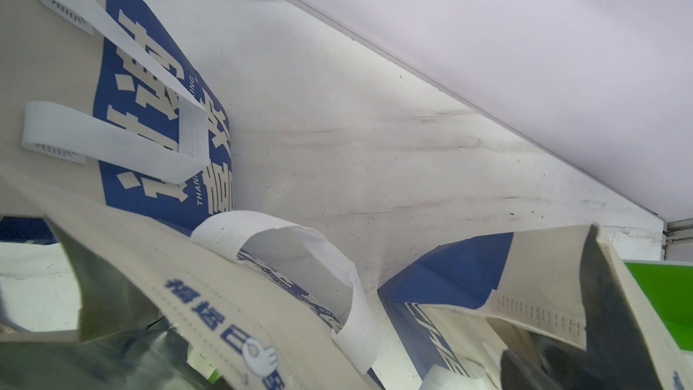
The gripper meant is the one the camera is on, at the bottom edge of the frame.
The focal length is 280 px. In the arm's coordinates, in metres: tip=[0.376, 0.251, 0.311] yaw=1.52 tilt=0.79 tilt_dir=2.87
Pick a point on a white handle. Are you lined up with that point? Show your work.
White handle: pixel (65, 134)
Going straight down, the gripper lands at: (333, 319)
Offset right in the image ≈ -0.173 m
Offset up in the image ≈ 0.105 m
Image right, in the arm's axes = (cos(yaw), sin(yaw)) = (cos(1.52), sin(1.52)) = (0.051, 0.999)
Image up, in the arm's axes = (-sin(yaw), cos(yaw)) = (-0.999, 0.051)
Move = offset right × image right + offset up × image up = -0.173 × (0.051, 0.999) + 0.105 × (-0.999, 0.051) = (-0.114, -0.167) m
Goal = tip + move = (0.376, 0.251) + (-0.114, -0.167) = (0.262, 0.084) m
Length of the move = √((-0.114)² + (-0.167)²) = 0.202 m
Lined up (within 0.02 m)? 0.202 ≥ 0.02, so no
